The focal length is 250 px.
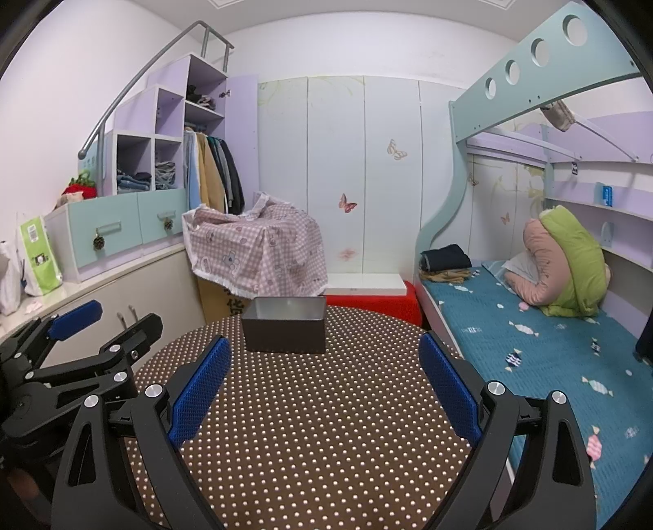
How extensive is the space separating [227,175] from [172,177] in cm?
40.8

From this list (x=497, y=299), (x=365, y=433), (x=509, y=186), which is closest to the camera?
(x=365, y=433)

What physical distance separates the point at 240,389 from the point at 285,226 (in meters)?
1.005

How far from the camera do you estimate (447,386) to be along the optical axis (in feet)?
0.277

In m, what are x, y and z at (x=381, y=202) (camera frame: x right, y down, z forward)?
(0.417, -0.482, 1.681)

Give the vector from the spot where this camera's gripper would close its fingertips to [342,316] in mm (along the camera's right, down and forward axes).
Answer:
(45, 64, 423)

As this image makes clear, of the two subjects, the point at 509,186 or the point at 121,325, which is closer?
the point at 121,325

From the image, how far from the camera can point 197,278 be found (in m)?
1.220

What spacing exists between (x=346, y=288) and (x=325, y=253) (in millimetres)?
388

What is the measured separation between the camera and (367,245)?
179.2 cm

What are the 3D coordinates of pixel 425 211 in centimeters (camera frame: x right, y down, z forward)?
(73.1, -42.7, 165.0)

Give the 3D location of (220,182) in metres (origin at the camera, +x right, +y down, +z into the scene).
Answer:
(-0.622, -0.546, 1.399)

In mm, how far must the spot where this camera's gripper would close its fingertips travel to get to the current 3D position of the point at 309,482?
190

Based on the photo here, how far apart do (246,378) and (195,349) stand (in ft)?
0.473

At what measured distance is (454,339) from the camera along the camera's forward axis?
36.87 inches

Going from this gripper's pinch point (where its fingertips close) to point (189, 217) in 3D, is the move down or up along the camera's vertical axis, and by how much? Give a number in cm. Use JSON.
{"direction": "up", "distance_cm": 30.8}

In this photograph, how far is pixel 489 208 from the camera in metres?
1.543

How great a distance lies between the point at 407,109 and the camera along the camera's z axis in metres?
1.436

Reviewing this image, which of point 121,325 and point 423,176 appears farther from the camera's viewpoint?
point 423,176

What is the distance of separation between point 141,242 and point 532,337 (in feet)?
5.940

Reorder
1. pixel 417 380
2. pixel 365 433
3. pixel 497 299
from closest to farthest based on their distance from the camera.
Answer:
pixel 365 433, pixel 417 380, pixel 497 299

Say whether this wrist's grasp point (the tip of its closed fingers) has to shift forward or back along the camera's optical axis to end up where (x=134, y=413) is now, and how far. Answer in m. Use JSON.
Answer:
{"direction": "back", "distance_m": 0.075}

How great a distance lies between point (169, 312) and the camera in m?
1.017

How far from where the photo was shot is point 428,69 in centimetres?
129.2

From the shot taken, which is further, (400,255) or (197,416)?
(400,255)

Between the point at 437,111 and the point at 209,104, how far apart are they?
161.5 centimetres

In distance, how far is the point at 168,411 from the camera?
6.3cm
